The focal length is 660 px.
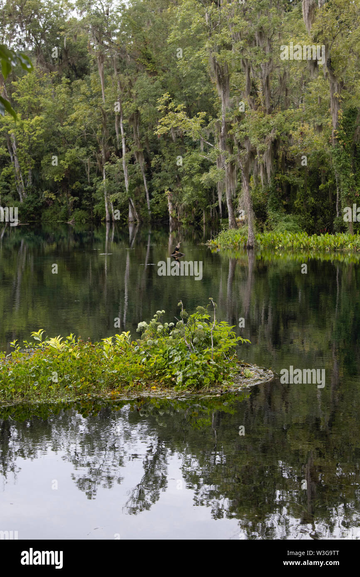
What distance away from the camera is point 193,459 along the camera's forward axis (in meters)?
7.19

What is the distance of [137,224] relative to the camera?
193ft

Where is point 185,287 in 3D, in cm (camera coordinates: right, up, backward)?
(17, 2, -2002)

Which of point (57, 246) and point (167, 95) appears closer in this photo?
point (57, 246)

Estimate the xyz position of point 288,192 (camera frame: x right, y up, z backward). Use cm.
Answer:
(627, 552, -3794)

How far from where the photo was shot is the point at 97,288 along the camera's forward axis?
65.9 feet

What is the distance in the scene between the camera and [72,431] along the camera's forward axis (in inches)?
318

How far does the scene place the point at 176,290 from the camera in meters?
19.3

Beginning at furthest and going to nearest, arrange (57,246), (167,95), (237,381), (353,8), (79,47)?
(79,47), (167,95), (57,246), (353,8), (237,381)

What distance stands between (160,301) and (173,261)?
1096 cm

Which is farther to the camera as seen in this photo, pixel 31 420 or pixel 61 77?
pixel 61 77

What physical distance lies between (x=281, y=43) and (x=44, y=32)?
36321mm

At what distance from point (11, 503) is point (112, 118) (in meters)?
59.8

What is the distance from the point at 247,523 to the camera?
573 cm

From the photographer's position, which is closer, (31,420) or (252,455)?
(252,455)

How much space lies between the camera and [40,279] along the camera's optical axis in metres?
22.6

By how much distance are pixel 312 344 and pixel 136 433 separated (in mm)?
5473

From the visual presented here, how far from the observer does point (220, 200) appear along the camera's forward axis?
40.2m

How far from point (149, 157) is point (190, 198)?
13.7 metres

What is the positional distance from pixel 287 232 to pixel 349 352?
22.9 meters

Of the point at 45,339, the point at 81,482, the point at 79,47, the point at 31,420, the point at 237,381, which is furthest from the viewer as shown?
the point at 79,47

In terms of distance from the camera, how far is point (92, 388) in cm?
948

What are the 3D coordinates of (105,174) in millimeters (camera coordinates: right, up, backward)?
(-7014, 10826, -62219)
